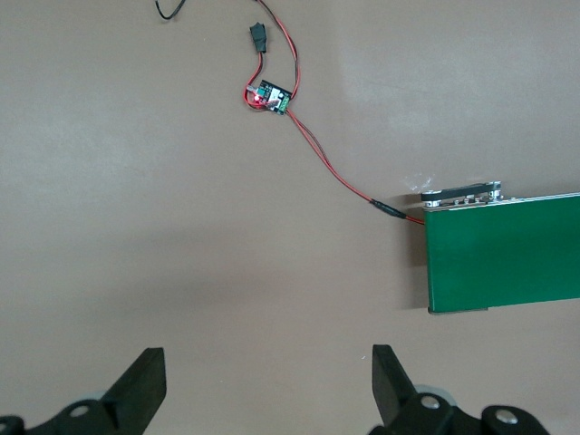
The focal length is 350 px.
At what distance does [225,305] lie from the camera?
58.3cm

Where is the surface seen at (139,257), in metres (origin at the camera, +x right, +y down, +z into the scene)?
(-0.251, 0.060, 0.572)

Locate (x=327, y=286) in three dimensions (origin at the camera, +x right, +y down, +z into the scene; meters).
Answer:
(0.057, 0.107, 0.574)

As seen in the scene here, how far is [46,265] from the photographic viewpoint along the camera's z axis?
578mm

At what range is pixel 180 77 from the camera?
52.3 cm

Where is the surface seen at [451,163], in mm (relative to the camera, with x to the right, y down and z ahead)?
(243, -89, 536)

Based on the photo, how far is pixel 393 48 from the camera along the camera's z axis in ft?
1.673

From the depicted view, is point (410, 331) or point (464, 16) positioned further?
point (410, 331)

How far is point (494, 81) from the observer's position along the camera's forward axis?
51.4 cm

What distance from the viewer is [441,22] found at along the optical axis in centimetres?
50.3

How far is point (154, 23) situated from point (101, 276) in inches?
15.96

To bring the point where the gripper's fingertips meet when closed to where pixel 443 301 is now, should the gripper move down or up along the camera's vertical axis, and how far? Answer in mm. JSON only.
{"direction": "down", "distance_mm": 52}

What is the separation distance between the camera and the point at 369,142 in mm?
534

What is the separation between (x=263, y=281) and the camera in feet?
1.885

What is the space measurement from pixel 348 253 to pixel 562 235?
296mm

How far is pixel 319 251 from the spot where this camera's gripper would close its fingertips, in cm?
40.4

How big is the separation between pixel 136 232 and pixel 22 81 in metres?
0.281

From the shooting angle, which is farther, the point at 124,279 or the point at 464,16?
the point at 124,279

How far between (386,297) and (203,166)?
1.186 ft

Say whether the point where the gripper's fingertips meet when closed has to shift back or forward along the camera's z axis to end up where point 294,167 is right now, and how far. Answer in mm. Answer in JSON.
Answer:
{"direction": "forward", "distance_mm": 378}

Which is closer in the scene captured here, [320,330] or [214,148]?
[214,148]

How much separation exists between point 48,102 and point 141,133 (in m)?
0.149

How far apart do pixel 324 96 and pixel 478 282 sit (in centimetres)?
34.9

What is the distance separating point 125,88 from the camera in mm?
527

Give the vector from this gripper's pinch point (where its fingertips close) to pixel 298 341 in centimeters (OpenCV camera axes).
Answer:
(2.0, 14.0, 42.7)
